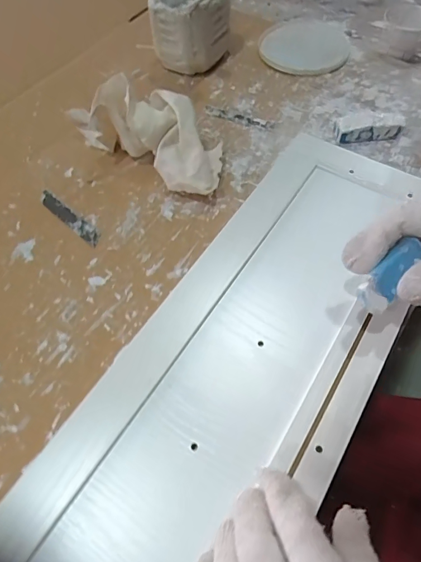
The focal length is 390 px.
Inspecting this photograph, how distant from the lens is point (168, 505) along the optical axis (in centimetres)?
27.0

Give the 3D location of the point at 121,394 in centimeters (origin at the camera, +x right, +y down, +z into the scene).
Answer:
(-7.0, 8.9, 30.8)

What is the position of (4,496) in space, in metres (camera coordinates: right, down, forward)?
(-0.143, 0.150, 0.272)

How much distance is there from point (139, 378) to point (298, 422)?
0.421 ft

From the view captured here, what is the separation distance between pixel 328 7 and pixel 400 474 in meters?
0.675

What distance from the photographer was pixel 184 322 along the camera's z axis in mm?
346

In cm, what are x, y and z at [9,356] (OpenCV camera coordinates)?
(-16.9, 6.4, 32.9)

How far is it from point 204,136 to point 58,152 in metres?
0.172

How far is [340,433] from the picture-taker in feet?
0.925

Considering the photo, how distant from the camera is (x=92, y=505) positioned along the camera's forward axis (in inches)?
10.20

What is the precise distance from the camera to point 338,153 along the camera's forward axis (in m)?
0.425

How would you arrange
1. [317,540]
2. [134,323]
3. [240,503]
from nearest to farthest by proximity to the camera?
[317,540] → [240,503] → [134,323]

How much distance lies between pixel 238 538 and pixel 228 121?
16.88 inches

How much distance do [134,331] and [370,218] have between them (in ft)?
0.855

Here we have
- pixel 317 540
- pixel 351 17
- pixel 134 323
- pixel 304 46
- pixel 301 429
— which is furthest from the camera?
pixel 351 17

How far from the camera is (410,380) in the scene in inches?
43.44

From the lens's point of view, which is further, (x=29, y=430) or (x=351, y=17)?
(x=351, y=17)

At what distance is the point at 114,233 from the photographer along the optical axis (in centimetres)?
39.5

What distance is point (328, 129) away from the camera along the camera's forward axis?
1.519 ft

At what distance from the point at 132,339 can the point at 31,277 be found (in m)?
0.120

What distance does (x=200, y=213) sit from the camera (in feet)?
1.331

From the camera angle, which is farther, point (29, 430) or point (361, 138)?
point (361, 138)

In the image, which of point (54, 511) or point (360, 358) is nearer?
point (54, 511)
